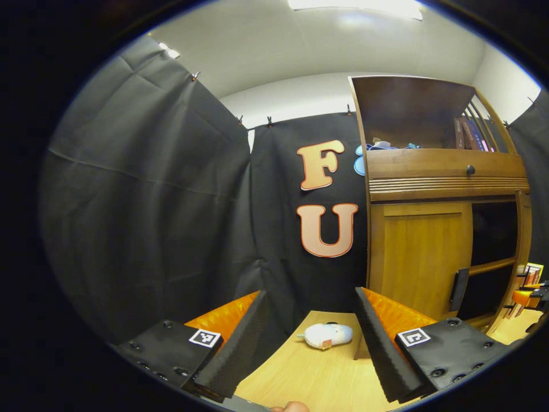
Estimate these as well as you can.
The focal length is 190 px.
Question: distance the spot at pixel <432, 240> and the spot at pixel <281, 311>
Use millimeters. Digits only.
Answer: 1014

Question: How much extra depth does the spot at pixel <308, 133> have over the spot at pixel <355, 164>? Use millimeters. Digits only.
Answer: 189

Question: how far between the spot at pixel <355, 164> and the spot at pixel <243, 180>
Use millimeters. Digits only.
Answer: 663

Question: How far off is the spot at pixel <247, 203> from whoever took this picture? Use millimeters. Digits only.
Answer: 1069

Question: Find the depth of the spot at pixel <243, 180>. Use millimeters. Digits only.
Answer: 1100

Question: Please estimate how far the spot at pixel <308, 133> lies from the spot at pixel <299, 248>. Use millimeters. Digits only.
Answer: 819

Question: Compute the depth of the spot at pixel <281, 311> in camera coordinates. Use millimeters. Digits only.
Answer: 983

